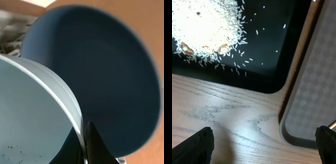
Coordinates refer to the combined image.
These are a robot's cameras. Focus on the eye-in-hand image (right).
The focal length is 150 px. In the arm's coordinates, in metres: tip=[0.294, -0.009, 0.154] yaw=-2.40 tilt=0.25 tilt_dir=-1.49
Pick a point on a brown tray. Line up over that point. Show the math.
Brown tray: pixel (335, 68)
Spot straight below the gripper: (248, 78)
Gap right in the picture ≈ 0.157 m
Gap up in the picture ≈ 0.015 m
Picture right, in the arm's axes = (cos(yaw), sin(yaw)) = (cos(-2.40), sin(-2.40)) = (-0.737, -0.675)
Picture up, in the arm's axes = (-sin(yaw), cos(yaw)) = (0.675, -0.737)
Move = gap right * picture right + gap up * picture up = 0.157 * (-0.737, -0.675) + 0.015 * (0.675, -0.737) = (-0.106, -0.117) m
Target = tip + move = (0.294, -0.009) + (-0.106, -0.117) = (0.188, -0.126) m
Distance to move = sqrt((-0.106)^2 + (-0.117)^2) = 0.158 m
Lined up to begin with (within 0.02 m)? 0.158 >= 0.02, so no
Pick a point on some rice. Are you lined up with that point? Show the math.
Rice: pixel (203, 23)
Spot straight below the gripper: (248, 78)
Gap right in the picture ≈ -0.065 m
Gap up in the picture ≈ 0.086 m
Picture right, in the arm's axes = (cos(yaw), sin(yaw)) = (cos(-2.40), sin(-2.40)) = (-0.737, -0.675)
Picture up, in the arm's axes = (-sin(yaw), cos(yaw)) = (0.675, -0.737)
Move = gap right * picture right + gap up * picture up = -0.065 * (-0.737, -0.675) + 0.086 * (0.675, -0.737) = (0.106, -0.020) m
Target = tip + move = (0.294, -0.009) + (0.106, -0.020) = (0.400, -0.029) m
Distance to move = sqrt(0.106^2 + (-0.020)^2) = 0.108 m
Lined up (within 0.02 m)? 0.108 >= 0.02, so no
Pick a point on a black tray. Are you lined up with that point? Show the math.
Black tray: pixel (267, 68)
Spot straight below the gripper: (248, 78)
Gap right in the picture ≈ 0.032 m
Gap up in the picture ≈ 0.016 m
Picture right, in the arm's axes = (cos(yaw), sin(yaw)) = (cos(-2.40), sin(-2.40)) = (-0.737, -0.675)
Picture up, in the arm's axes = (-sin(yaw), cos(yaw)) = (0.675, -0.737)
Move = gap right * picture right + gap up * picture up = 0.032 * (-0.737, -0.675) + 0.016 * (0.675, -0.737) = (-0.013, -0.033) m
Target = tip + move = (0.294, -0.009) + (-0.013, -0.033) = (0.281, -0.042) m
Distance to move = sqrt((-0.013)^2 + (-0.033)^2) = 0.035 m
Lined up (within 0.02 m)? 0.035 >= 0.02, so no
